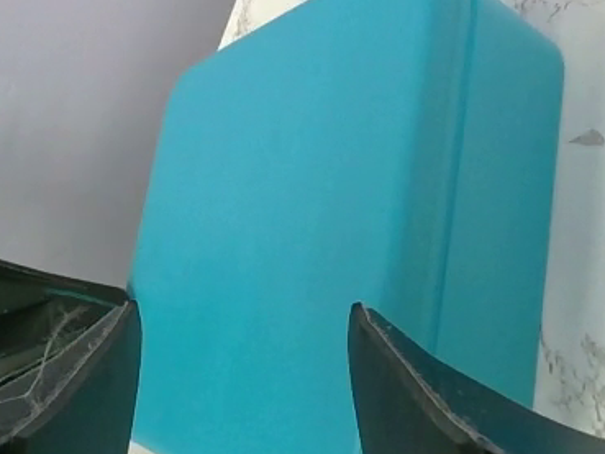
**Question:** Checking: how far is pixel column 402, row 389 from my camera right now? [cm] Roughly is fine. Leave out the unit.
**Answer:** 10

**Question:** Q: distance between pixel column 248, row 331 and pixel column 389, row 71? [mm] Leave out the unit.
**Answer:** 99

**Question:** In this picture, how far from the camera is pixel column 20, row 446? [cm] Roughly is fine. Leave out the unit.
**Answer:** 7

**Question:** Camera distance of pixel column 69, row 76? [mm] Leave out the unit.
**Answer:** 457

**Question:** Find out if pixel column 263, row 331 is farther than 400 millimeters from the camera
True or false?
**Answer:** False.

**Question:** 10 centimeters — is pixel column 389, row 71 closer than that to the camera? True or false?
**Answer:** False.

